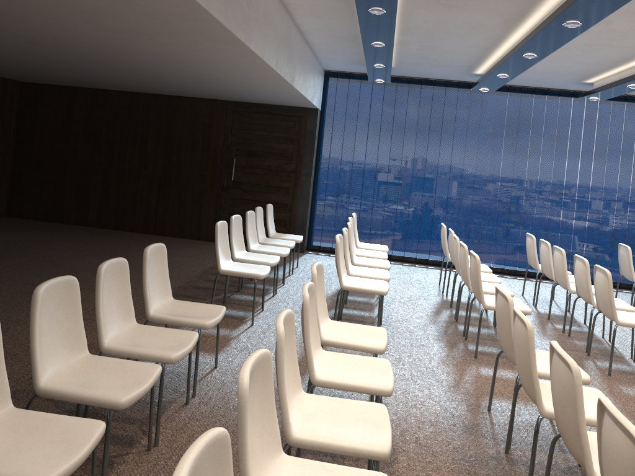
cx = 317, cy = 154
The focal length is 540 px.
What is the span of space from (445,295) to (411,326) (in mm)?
1735

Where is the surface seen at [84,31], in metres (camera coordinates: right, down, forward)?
(-1.92, -1.01, 4.48)

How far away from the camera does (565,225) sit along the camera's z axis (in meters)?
8.89

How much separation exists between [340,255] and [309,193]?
152 inches

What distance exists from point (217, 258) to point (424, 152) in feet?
16.4

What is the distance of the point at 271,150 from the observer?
30.5 feet

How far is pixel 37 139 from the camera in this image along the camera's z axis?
32.1 feet

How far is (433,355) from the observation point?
4.77m

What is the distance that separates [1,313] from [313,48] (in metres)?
4.89

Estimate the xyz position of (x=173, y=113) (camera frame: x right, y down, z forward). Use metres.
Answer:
(-2.50, -0.70, 9.48)

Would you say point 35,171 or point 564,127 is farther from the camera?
point 35,171

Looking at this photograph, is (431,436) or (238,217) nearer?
(431,436)

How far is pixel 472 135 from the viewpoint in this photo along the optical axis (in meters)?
9.10

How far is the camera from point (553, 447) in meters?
2.59

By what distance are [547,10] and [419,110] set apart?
171 inches

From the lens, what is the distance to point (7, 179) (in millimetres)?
9739

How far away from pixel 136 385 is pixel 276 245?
4.38 metres

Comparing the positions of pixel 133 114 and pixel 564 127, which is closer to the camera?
pixel 564 127

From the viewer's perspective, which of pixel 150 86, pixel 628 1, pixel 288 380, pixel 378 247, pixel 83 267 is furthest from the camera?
pixel 150 86

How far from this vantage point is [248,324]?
5.10 meters

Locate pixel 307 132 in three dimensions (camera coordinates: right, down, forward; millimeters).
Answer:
(-174, -370, 9218)

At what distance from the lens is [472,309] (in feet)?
21.4

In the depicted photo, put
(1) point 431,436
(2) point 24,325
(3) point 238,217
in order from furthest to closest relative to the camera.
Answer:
(3) point 238,217 → (2) point 24,325 → (1) point 431,436
